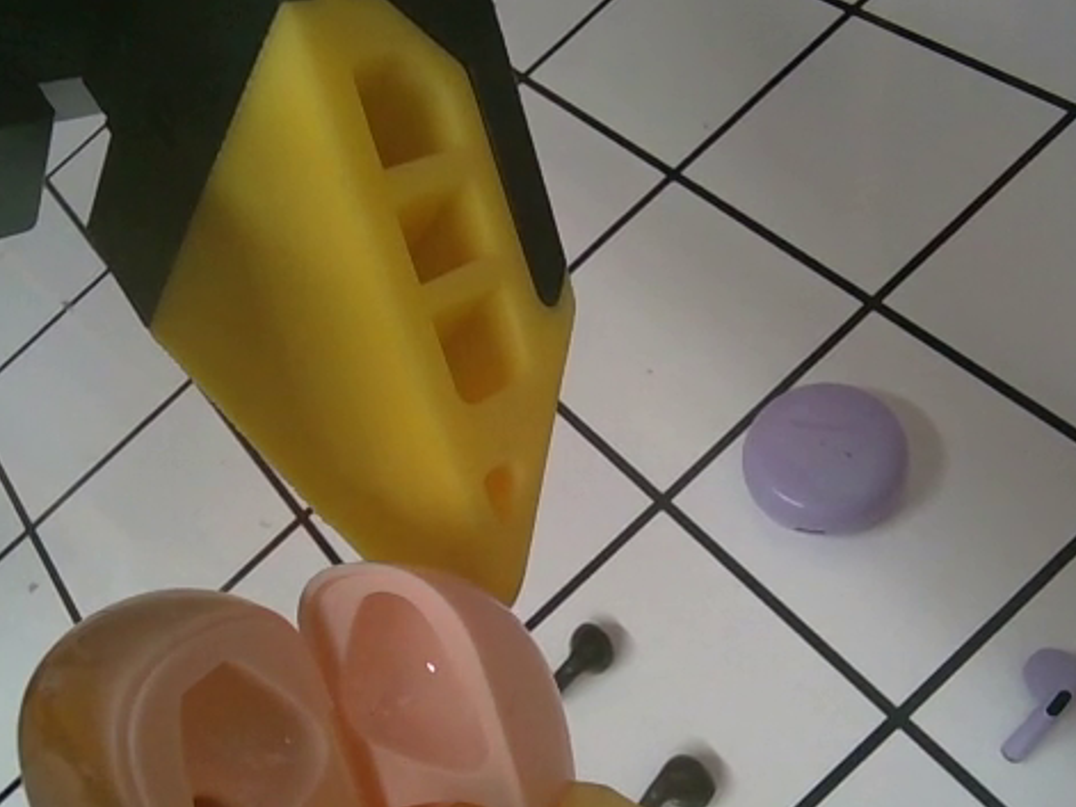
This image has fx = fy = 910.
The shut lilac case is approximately 4.8 centimeters in width.
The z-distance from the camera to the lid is 8.4 centimeters.
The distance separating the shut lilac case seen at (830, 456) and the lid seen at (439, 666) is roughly 21.6 centimeters.
